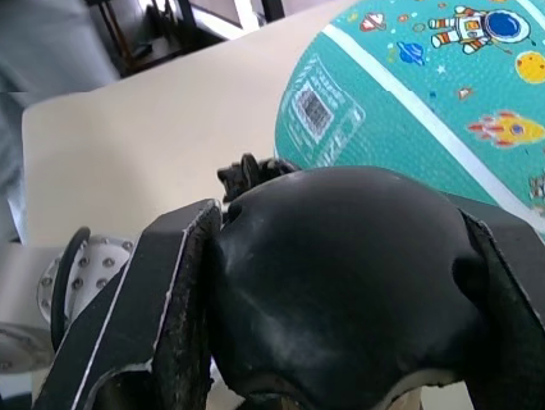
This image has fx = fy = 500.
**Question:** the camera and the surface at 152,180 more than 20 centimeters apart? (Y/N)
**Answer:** Y

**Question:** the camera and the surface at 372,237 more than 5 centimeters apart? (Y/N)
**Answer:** Y

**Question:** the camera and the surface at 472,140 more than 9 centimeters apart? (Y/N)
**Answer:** Y

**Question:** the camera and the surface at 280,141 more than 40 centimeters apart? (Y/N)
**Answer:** N

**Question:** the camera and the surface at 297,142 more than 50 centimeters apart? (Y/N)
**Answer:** N

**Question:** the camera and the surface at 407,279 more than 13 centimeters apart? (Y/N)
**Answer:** N

